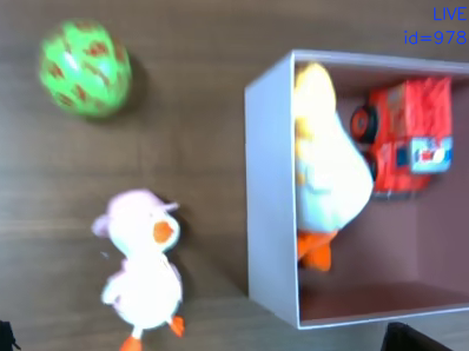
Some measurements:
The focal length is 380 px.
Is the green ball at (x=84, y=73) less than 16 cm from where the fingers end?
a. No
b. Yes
a. No
